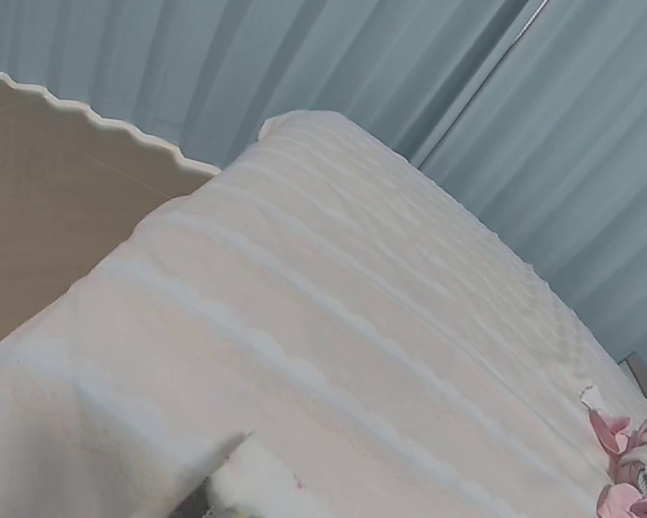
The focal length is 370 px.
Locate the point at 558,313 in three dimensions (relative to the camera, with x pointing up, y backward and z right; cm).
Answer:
(-9.8, -79.3, 54.4)

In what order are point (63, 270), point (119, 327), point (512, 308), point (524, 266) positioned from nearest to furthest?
point (119, 327) → point (512, 308) → point (63, 270) → point (524, 266)

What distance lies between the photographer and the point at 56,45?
1.036m

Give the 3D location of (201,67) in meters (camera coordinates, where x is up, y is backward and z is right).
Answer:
(0.616, -1.088, -0.353)

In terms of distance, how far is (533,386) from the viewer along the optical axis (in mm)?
383

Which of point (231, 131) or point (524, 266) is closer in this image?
point (524, 266)

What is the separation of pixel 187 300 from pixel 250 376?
0.056 meters

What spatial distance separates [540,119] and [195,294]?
118.6cm

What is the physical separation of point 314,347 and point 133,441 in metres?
0.125

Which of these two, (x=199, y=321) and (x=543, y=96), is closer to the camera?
(x=199, y=321)

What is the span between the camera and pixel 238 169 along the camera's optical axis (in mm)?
383

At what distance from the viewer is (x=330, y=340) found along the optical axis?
0.768 feet

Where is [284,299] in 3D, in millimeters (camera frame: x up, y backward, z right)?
(-26, -240, -25)

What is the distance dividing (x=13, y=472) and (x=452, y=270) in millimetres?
490

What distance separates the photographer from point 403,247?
438 millimetres

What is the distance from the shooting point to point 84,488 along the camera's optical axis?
0.094 meters

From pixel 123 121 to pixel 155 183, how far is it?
35.2 cm

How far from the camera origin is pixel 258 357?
0.189 meters

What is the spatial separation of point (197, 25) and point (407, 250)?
1.024 m

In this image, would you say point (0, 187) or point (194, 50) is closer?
point (0, 187)

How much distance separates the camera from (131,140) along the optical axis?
117.8cm

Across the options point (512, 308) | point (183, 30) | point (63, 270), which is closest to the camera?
point (512, 308)

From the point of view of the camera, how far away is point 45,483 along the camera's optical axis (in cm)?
8.7
